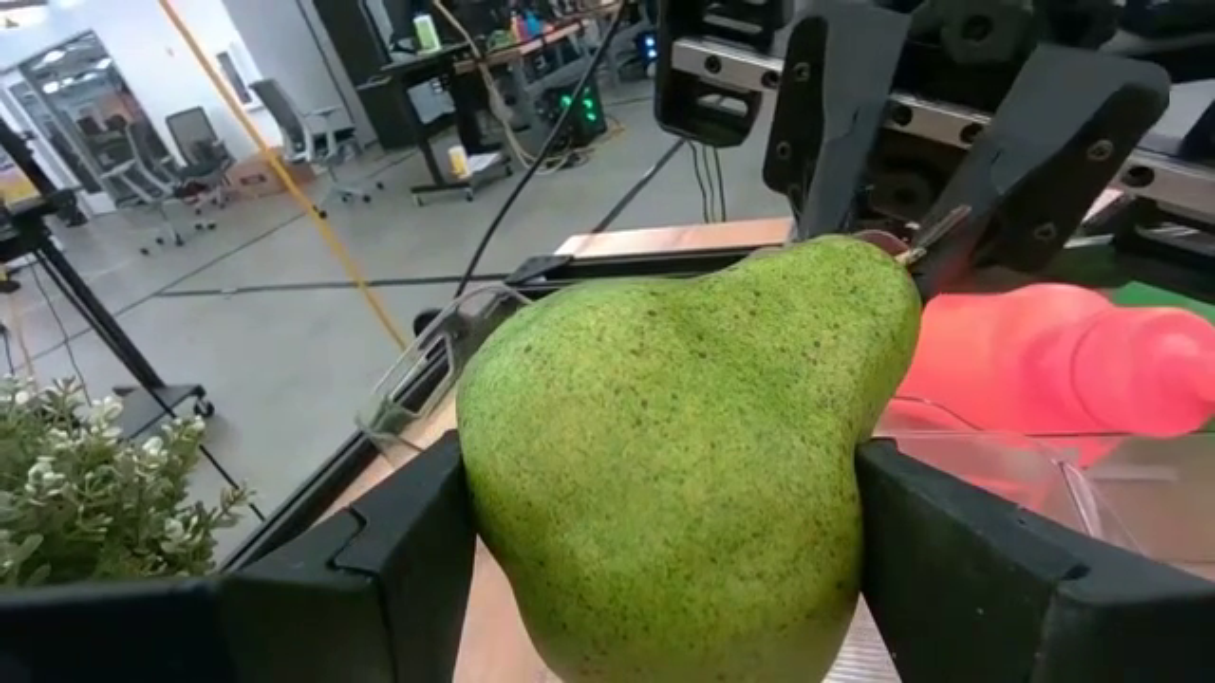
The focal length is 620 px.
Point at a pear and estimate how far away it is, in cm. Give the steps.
Location: (672, 399)
Opposite edges: (464, 459), (851, 459)
Apparent size = 851 - 464 = 387 px
True size ≈ 5.7 cm
Distance = focal length * true size / apparent size = 620 * 5.7 / 387 = 9.1 cm
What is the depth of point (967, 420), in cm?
27.2
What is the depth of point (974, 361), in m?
0.27
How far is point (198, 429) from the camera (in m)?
0.31
